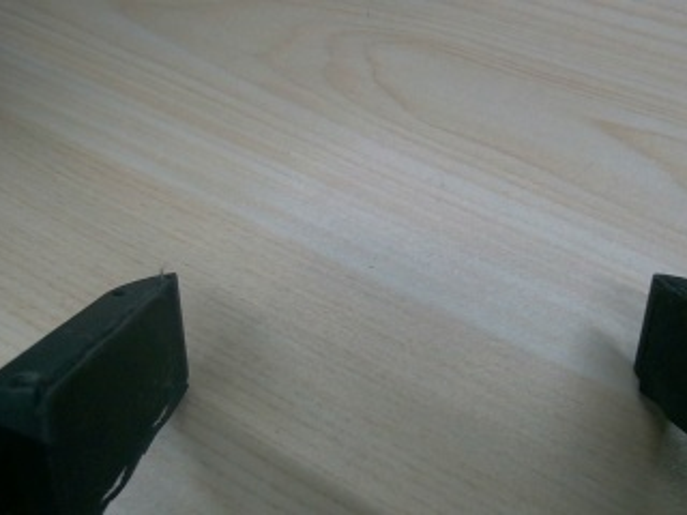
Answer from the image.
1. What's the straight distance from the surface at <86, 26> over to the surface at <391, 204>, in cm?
12.3 cm
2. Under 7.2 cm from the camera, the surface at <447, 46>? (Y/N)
N
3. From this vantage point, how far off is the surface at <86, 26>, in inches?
6.2 in
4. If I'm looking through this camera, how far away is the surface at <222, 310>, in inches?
4.2 in
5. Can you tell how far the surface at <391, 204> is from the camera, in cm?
11.6 cm
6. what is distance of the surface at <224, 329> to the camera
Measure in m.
0.105 m
